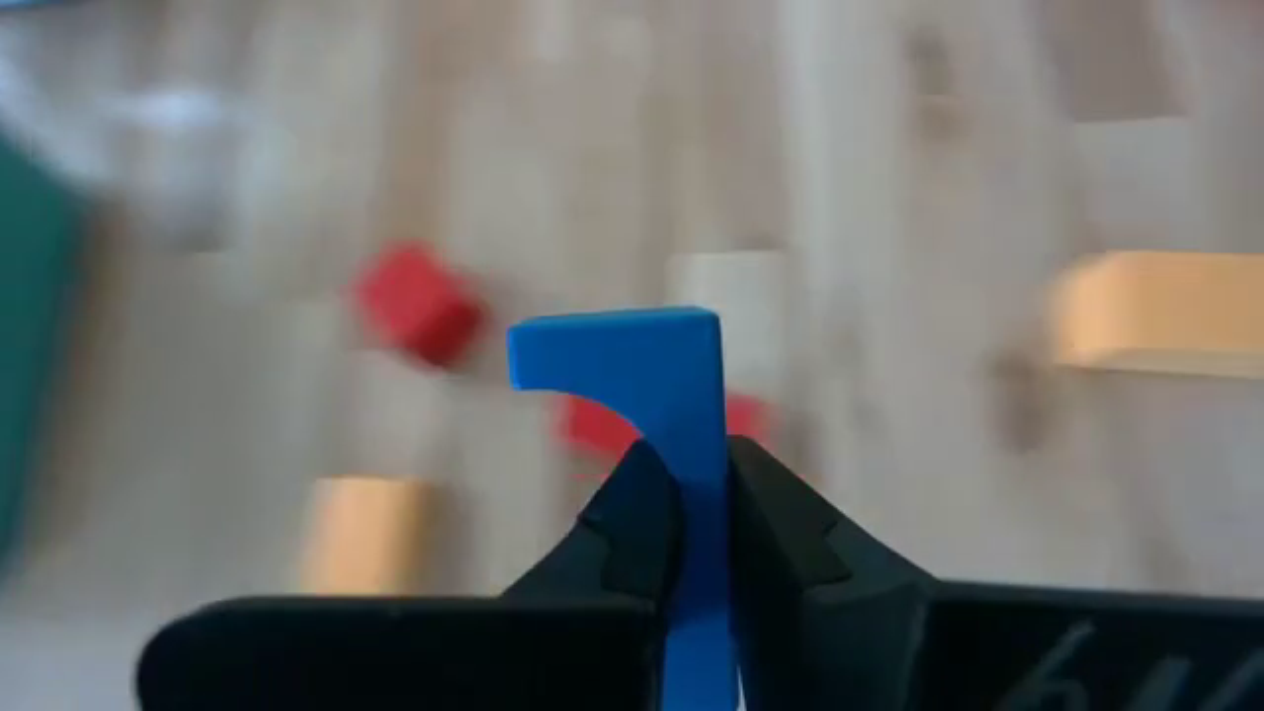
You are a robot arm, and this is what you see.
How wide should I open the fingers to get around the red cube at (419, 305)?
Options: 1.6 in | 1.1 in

1.6 in

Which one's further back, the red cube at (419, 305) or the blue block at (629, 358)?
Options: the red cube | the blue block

the red cube

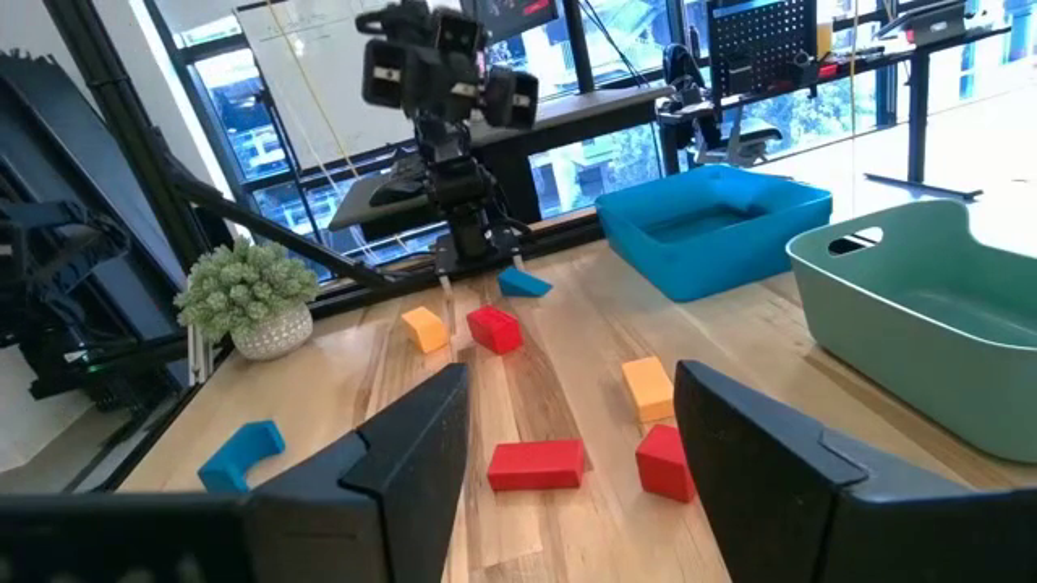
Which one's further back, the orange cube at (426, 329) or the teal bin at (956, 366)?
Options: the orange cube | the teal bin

the orange cube

